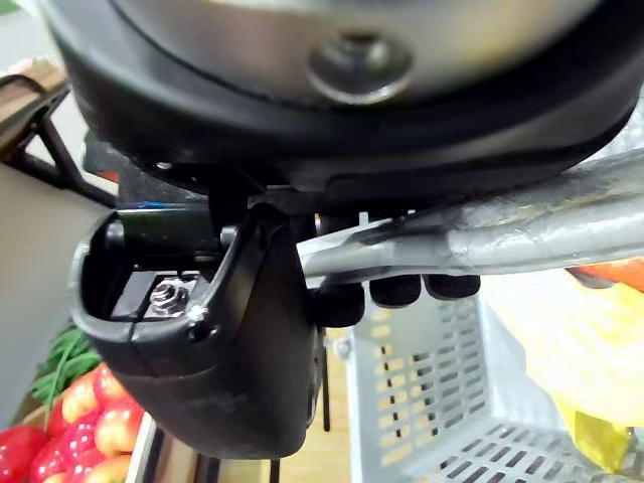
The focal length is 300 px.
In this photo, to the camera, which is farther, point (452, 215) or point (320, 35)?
point (452, 215)

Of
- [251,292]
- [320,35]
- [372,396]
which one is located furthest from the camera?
[372,396]

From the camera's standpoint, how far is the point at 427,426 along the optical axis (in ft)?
0.859

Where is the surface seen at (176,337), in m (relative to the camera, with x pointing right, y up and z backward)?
(-0.026, -0.016, -0.051)

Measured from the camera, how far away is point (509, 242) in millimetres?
65

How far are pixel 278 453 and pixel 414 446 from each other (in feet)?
0.721

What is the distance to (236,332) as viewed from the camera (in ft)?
0.186

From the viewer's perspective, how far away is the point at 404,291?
119mm

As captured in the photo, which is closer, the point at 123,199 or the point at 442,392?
the point at 123,199

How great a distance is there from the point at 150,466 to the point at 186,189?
0.399m

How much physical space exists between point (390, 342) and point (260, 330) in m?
0.229

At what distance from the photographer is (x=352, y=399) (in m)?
0.242

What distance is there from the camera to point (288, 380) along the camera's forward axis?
0.076 meters

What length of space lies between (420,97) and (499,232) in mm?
37

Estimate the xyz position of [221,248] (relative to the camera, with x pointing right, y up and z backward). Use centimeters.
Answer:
(-2.2, 0.0, -6.3)

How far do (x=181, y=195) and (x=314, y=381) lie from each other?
7.0 centimetres

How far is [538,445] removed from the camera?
0.246 meters

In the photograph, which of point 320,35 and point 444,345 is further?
point 444,345

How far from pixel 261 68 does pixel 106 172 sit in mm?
54

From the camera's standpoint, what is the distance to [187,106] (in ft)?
0.152

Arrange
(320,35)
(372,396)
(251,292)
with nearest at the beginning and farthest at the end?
(320,35)
(251,292)
(372,396)

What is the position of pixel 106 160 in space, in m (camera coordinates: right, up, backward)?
(-0.050, 0.019, -0.069)

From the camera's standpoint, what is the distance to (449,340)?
29.8 centimetres
